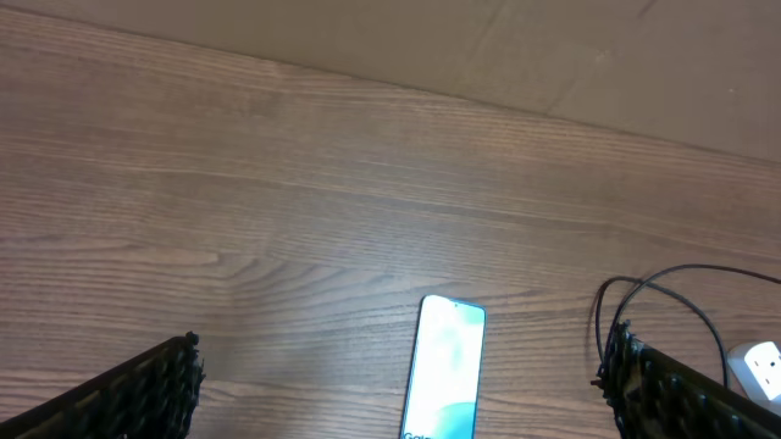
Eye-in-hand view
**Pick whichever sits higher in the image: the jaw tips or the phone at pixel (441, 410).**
The jaw tips

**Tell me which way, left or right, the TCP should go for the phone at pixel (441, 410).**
Right

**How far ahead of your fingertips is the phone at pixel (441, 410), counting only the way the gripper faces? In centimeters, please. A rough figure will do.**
21 centimeters

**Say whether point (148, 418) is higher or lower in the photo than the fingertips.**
Lower

